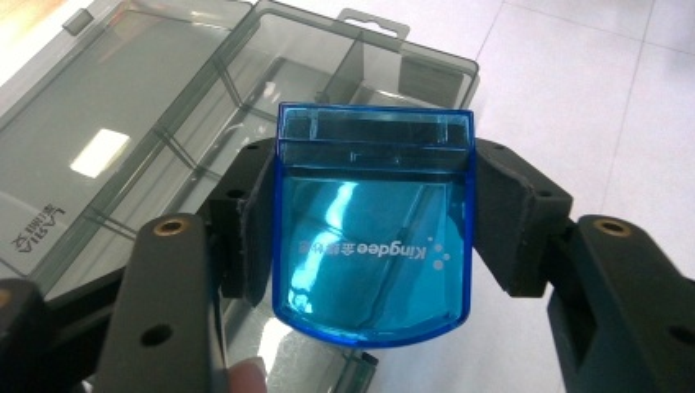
- please estimate depth for the small translucent blue case near [372, 238]
I need it in cm. Leave out the unit.
= 9.3
- quick q: point [17, 262] under 10 cm from the cam?
= no
- Is distance camera to point [608, 207] smaller than 30 cm?
= yes
- Tell me if point [174, 269] is nearer to the camera than 10 cm.
= yes
- What depth does the camera see point [685, 210] at? I need it in cm. Leave out the unit.
= 18.3
- Could you estimate how far point [315, 153] is from the camera? I need it in cm. Leave out the unit.
= 9.7
- How far is point [346, 289] from where the picture was taken? I need it in cm. Leave out the unit.
= 9.1
- Give me the range from the camera to point [74, 130]. I need it in cm. Leave out the unit.
= 22.0
